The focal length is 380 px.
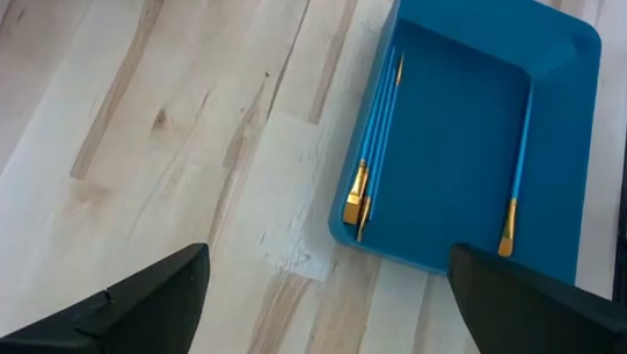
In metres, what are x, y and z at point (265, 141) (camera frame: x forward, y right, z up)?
(0.325, -0.041, 0.031)

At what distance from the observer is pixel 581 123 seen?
0.328 metres

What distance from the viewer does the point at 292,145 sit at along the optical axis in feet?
1.080

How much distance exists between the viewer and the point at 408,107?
0.362 metres

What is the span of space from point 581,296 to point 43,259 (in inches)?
12.54

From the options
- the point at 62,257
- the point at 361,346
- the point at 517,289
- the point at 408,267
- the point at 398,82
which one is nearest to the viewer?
the point at 517,289

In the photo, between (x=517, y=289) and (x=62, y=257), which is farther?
(x=62, y=257)

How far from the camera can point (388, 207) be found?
334 mm

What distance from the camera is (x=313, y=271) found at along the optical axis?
0.307m

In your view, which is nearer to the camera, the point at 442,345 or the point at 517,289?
the point at 517,289

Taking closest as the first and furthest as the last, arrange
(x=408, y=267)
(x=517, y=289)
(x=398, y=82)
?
1. (x=517, y=289)
2. (x=408, y=267)
3. (x=398, y=82)

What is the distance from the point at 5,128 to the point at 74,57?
78mm

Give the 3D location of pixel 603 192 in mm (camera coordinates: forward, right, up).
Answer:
(391, 293, -16)

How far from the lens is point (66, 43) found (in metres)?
0.306

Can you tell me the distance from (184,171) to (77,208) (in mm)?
85

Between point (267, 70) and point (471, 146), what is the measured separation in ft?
0.676

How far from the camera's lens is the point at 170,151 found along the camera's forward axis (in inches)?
11.99

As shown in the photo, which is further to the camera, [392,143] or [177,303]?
[392,143]

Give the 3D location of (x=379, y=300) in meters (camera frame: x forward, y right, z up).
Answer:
(0.313, 0.055, -0.103)

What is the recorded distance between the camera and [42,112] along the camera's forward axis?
28.9cm

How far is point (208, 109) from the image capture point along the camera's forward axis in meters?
0.320

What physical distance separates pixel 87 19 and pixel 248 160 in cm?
18.4

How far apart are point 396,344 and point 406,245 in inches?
3.24
